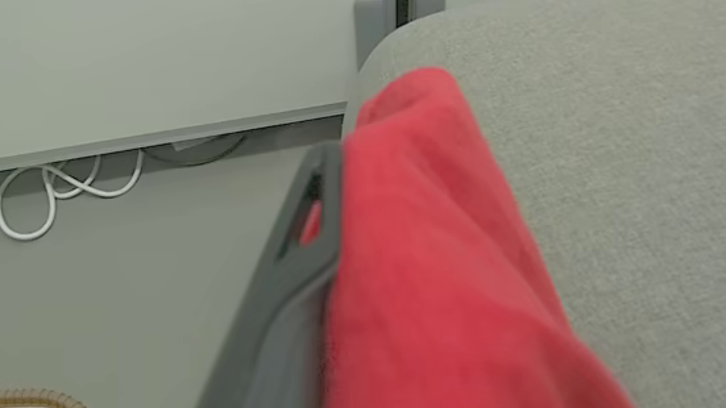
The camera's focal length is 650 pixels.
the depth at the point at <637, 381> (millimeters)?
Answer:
Maybe 260 millimeters.
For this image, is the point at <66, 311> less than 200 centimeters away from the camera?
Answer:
yes
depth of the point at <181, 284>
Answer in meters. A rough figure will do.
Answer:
Its depth is about 0.77 meters.
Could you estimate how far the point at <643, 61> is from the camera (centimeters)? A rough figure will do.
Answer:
41 centimeters, roughly.
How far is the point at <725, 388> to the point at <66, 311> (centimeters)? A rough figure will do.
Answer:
roughly 69 centimeters
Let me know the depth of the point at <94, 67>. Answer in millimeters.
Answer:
It's roughly 778 millimeters from the lens.
